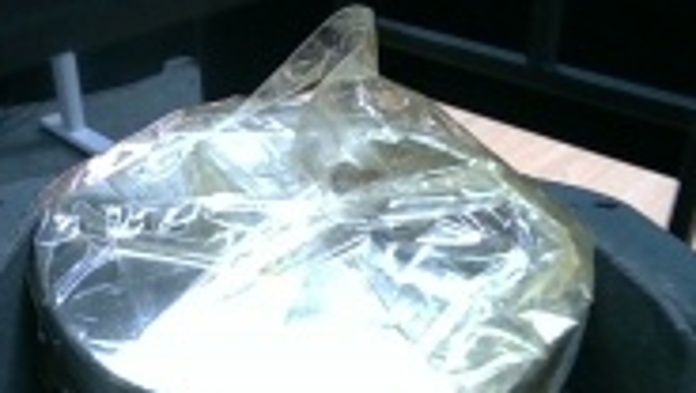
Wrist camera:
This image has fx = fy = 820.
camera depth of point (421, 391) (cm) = 7
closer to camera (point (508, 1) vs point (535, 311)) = point (535, 311)
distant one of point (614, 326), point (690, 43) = point (690, 43)
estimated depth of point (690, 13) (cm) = 122
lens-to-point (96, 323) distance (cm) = 7
